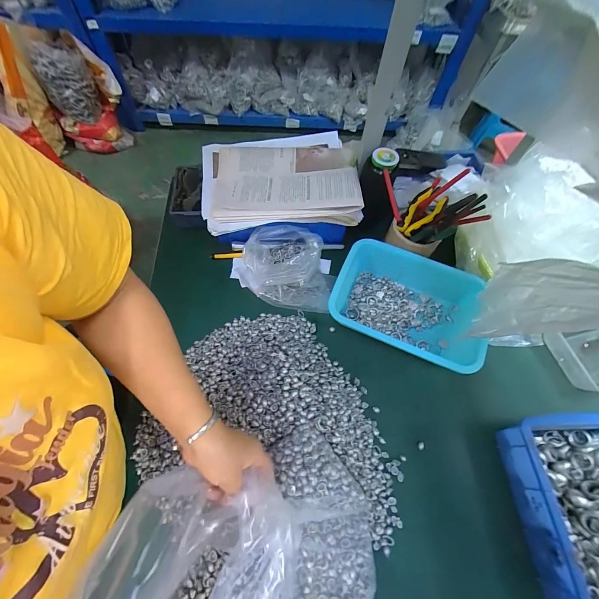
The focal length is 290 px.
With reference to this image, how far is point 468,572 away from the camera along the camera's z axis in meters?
0.409

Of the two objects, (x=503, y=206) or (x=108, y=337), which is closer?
(x=108, y=337)

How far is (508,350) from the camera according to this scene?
56.5cm

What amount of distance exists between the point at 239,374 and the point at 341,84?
1932 millimetres

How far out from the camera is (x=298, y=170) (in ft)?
2.026

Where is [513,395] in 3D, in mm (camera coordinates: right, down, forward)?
(382, 173, 533)

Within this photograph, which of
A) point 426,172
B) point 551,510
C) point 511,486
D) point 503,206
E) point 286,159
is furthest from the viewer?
point 426,172

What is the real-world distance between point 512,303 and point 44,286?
330mm

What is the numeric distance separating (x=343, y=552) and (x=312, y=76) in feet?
6.960

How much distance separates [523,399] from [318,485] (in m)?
0.413

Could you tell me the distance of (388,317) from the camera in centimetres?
57.7

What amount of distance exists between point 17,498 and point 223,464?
6.69 inches

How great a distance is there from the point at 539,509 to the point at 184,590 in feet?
1.572

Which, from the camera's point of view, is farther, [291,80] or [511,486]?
[291,80]

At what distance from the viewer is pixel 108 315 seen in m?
0.284

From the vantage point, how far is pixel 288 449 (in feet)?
1.291

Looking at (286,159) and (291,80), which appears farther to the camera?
(291,80)

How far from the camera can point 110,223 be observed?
0.257 m

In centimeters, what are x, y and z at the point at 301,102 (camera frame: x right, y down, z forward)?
(0.7, -124.4, 189.8)

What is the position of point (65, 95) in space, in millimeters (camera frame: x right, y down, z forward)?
(-1457, -1263, 1811)

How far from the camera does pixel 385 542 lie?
41.1 centimetres

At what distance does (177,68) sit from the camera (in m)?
2.236

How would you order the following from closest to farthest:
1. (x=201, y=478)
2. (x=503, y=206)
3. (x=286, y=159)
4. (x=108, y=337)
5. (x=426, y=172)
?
1. (x=108, y=337)
2. (x=201, y=478)
3. (x=503, y=206)
4. (x=286, y=159)
5. (x=426, y=172)
